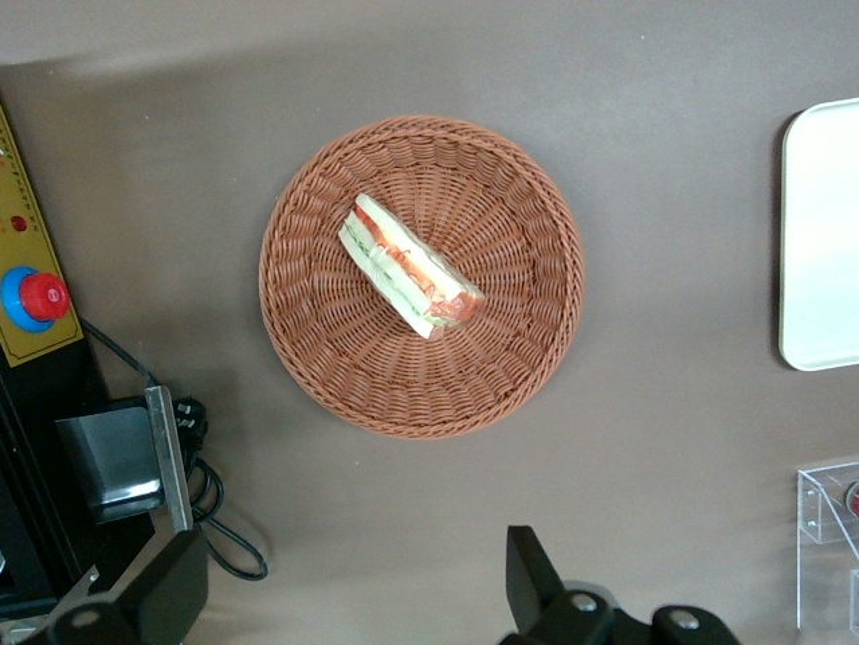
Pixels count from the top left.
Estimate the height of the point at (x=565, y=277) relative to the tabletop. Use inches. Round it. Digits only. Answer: 2
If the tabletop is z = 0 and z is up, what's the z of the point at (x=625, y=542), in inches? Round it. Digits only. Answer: 0
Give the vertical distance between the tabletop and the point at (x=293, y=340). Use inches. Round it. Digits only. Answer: 2
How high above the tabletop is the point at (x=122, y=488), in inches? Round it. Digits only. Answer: 3
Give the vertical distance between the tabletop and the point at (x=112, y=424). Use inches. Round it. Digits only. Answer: 3
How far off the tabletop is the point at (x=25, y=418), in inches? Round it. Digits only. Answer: 5
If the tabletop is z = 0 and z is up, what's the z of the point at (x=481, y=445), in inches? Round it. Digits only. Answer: 0
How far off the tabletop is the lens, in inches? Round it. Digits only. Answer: 20
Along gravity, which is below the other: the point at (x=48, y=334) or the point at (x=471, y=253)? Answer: point at (x=471, y=253)
